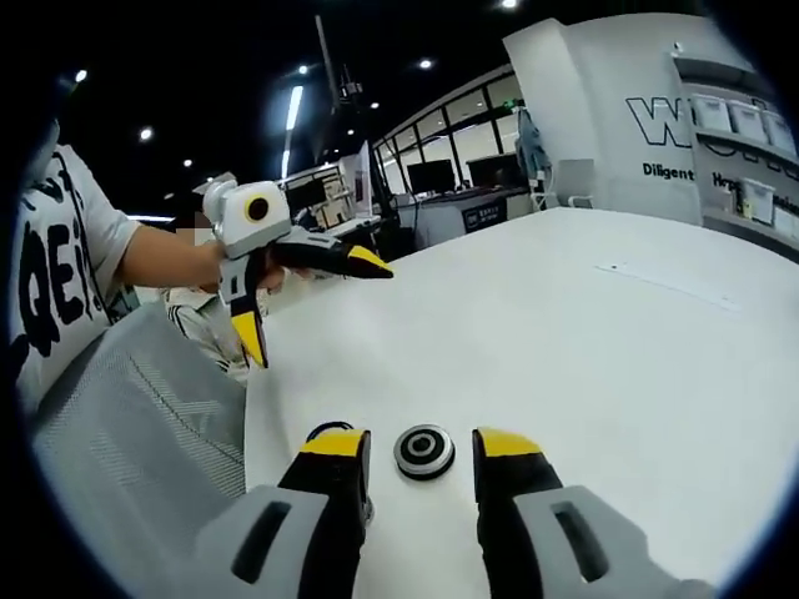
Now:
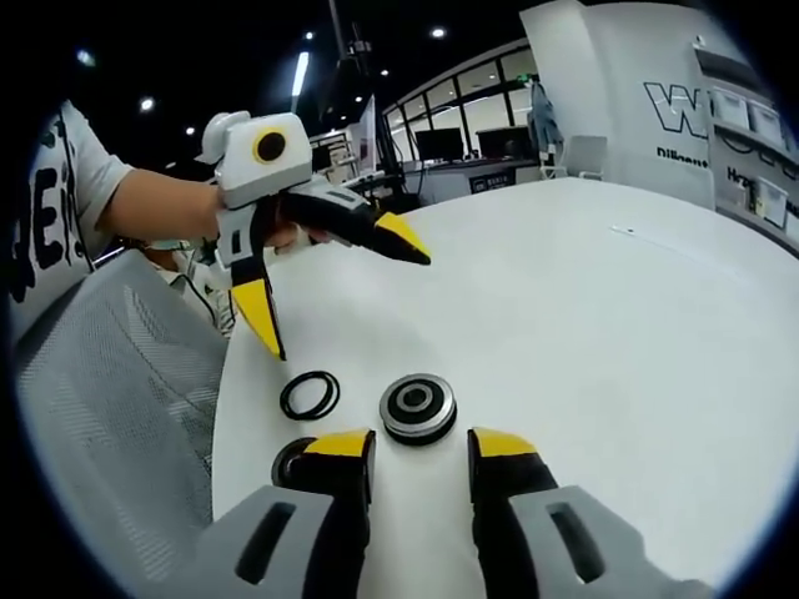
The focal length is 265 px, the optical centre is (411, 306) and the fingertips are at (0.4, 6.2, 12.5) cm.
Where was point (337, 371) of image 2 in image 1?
[349, 418]
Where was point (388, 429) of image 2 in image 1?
[400, 467]
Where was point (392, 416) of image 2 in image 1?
[404, 458]
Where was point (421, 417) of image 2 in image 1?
[427, 459]
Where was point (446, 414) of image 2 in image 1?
[446, 455]
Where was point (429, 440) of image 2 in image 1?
[434, 475]
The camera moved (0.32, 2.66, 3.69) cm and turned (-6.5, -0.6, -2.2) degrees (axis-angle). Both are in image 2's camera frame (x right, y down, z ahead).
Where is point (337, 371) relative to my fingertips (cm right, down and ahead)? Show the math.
Match in image 1: (349, 418)
Lens distortion: too large to triangulate
Estimated depth ≈ 20.1 cm
Right of the camera ≈ -5.9 cm
Down from the camera ≈ 5.2 cm
Offset = (right, down, depth) - fingertips = (-5.9, 5.2, 20.1) - (0.4, 6.2, 12.5) = (-6.3, -1.0, 7.6) cm
Would closing now pinch that exact spot? no
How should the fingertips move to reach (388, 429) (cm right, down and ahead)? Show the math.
Match in image 1: (400, 467)
Lens distortion: too large to triangulate
Estimated depth ≈ 14.0 cm
Right of the camera ≈ -1.3 cm
Down from the camera ≈ 7.1 cm
Offset = (right, down, depth) - fingertips = (-1.3, 7.1, 14.0) - (0.4, 6.2, 12.5) = (-1.7, 0.9, 1.5) cm
Would closing now pinch that exact spot? maybe
